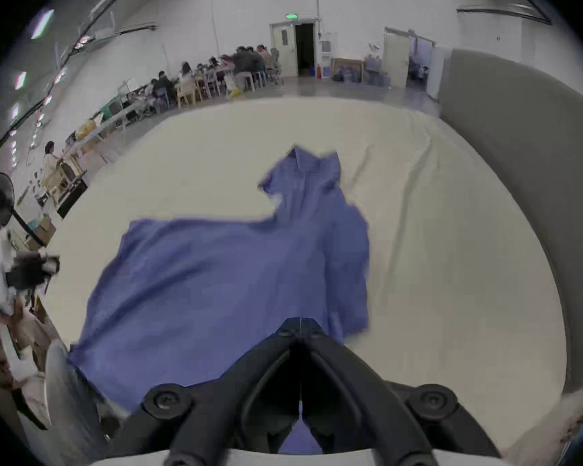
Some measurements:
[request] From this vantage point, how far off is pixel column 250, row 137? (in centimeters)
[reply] roughly 61.5 cm
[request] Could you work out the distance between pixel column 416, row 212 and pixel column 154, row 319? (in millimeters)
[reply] roughly 521 mm
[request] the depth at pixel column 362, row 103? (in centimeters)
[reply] roughly 89.9 cm
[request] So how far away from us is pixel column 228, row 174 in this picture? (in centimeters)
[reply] roughly 47.5 cm
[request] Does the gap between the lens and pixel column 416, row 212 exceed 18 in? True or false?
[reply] false
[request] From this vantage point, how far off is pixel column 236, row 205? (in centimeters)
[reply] roughly 39.3 cm
